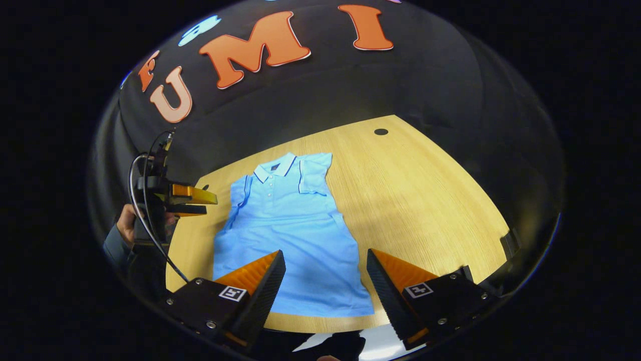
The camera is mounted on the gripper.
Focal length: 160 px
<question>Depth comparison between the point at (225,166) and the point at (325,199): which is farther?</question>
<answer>point at (225,166)</answer>
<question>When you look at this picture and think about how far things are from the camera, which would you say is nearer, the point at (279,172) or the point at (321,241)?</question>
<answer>point at (321,241)</answer>
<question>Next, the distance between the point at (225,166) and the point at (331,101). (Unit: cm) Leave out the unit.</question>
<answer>60.2</answer>
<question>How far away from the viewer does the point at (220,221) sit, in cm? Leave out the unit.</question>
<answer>41.6</answer>
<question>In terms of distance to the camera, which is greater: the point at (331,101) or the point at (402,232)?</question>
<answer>point at (331,101)</answer>
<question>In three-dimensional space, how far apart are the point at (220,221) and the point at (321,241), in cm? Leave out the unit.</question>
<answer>33.0</answer>
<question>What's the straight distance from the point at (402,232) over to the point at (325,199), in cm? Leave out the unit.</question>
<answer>19.6</answer>
